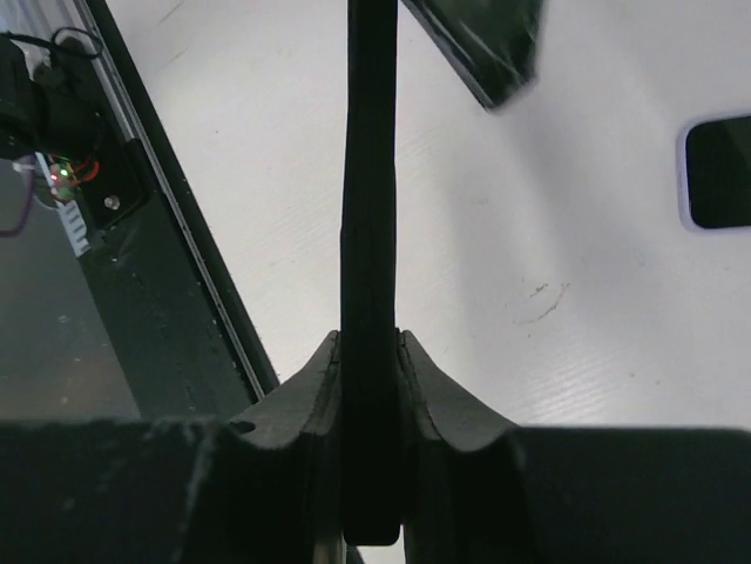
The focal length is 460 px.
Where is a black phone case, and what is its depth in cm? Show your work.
Pixel: (723, 174)
Endpoints: (717, 120), (717, 228)
Size in pixels = 228 - 120 = 108 px
True size ≈ 7.0 cm
Distance = focal length · true size / size in pixels = 460 · 7.0 / 108 = 29.8 cm
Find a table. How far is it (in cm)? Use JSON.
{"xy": [552, 353], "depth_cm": 33.1}
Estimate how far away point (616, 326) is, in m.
0.317
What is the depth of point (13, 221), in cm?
50.7
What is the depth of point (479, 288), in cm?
34.6
